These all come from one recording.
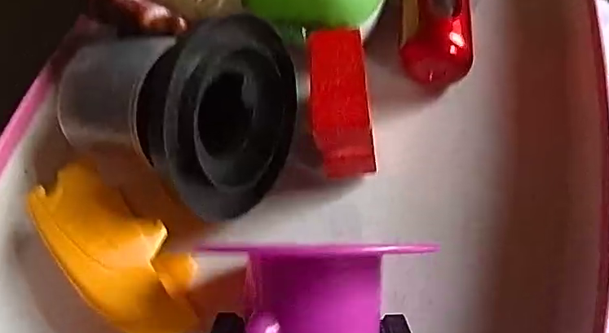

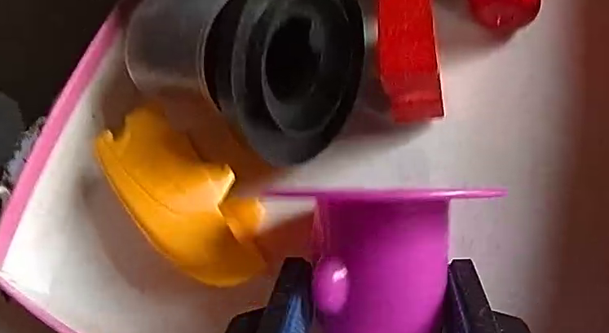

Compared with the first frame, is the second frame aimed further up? No.
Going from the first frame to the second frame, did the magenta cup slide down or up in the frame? Up.
